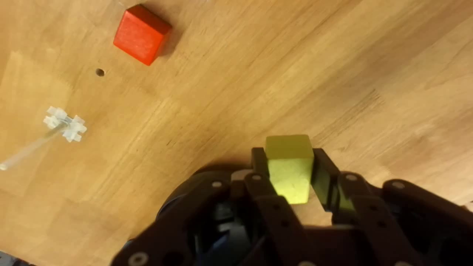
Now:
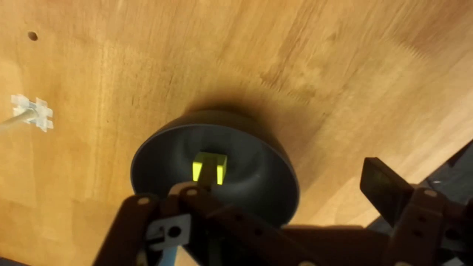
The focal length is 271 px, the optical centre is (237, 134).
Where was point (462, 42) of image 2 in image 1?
[419, 175]
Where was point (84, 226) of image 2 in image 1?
[65, 221]
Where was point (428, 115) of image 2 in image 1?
hidden
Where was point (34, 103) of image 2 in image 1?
[71, 118]
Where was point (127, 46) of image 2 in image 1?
[184, 106]
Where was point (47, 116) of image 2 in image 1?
[78, 131]
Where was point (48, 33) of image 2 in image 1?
[116, 75]
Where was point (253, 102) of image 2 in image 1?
hidden
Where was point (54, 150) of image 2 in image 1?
[70, 157]
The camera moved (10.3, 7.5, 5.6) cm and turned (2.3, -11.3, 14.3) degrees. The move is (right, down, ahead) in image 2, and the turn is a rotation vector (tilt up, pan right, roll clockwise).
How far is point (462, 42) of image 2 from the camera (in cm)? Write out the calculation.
In image 1: (419, 175)
Lens distortion: small
Corrected for the turn = (419, 175) rotated by (-2.3, 11.3, -14.3) degrees = (518, 132)
Disparity in y = 132 − 42 = 90 px
Pixels from centre = 132 − 134 = -2 px
Depth = (focal length × move down − pixels from centre × move ahead) / disparity = (271 × 7.5 − (-2) × 5.6) / 90 = (2032.5 − (-11.2)) / 90 = 2043.7 / 90 = 22.7 cm
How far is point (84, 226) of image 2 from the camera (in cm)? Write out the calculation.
In image 1: (65, 221)
Lens distortion: small
Corrected for the turn = (65, 221) rotated by (-2.3, 11.3, -14.3) degrees = (155, 256)
Disparity in x = 155 − 84 = 71 px
Pixels from centre = 155 − 237 = -82 px
Depth = (focal length × move right − pixels from centre × move ahead) / disparity = (271 × 10.3 − (-82) × 5.6) / 71 = (2791.3 − (-459.2)) / 71 = 3250.5 / 71 = 45.8 cm
